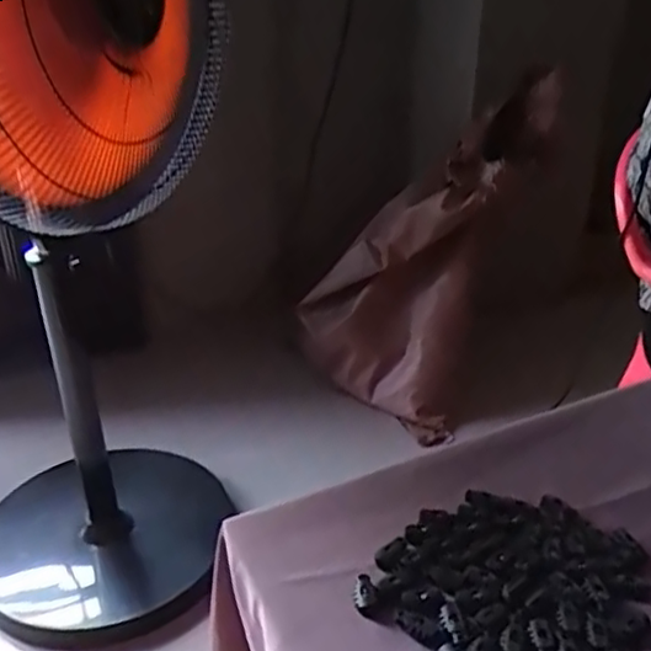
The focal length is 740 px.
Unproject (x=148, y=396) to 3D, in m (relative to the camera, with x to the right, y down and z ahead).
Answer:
(-0.437, 0.176, 1.824)

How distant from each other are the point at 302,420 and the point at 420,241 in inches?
18.19

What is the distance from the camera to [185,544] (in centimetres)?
132.5

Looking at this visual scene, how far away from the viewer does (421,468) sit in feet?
1.980

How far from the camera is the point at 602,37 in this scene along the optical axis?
1.453m

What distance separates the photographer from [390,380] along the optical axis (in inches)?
61.52

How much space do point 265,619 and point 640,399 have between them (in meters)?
0.406

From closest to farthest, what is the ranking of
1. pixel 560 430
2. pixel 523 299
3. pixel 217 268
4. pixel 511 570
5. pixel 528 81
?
1. pixel 511 570
2. pixel 560 430
3. pixel 528 81
4. pixel 523 299
5. pixel 217 268

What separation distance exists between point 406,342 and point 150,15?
3.208 ft

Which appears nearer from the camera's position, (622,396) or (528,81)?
(622,396)

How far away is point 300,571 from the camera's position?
0.525 metres

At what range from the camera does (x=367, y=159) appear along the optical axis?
1.718 meters

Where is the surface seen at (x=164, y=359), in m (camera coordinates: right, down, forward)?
(-0.393, 0.084, 1.802)

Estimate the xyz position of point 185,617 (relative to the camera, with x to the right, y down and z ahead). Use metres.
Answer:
(-0.222, 0.461, 1.170)

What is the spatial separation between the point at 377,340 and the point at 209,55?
33.24 inches

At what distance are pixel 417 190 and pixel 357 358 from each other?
390mm

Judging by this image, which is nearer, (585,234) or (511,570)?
(511,570)

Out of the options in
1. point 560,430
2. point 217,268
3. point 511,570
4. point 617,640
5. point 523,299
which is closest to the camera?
point 617,640

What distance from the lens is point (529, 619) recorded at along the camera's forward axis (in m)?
0.475

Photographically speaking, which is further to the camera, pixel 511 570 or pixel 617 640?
pixel 511 570

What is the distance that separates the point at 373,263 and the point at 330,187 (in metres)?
0.250

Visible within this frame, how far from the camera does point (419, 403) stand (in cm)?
154.0

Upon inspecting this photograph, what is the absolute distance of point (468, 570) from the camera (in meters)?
0.508
